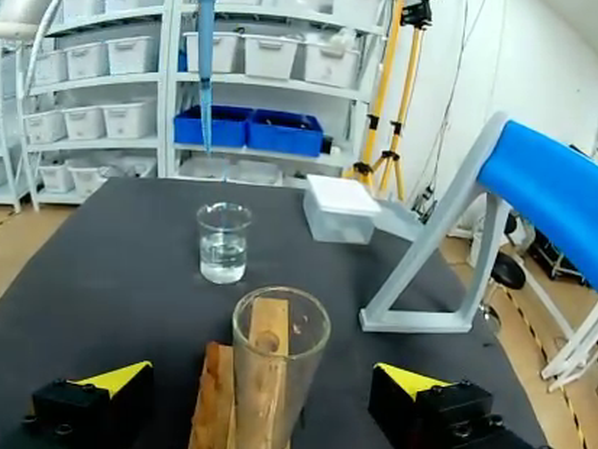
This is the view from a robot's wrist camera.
Tell me which of point [329, 202] and point [391, 100] is more distant from the lens.

It would be point [391, 100].

Looking at this photo, is point [86, 39] farther from the camera than point [161, 191]?

yes

Give me the depth of point [500, 381]. Answer in cm.

Roughly 28.5 cm from the viewpoint.

What distance separates point [484, 309] from the camera? Answer in cm.

Roughly 157.1 cm.

I'm wondering how far point [329, 202] is from point [365, 394]. Answer in cm.

~29.5 cm

distance camera point [365, 394]
Answer in cm.

Close to 26.0 cm.

Let me check the distance from point [86, 39] to point [161, 191]. Answer in cm.

It's about 212.1 cm.

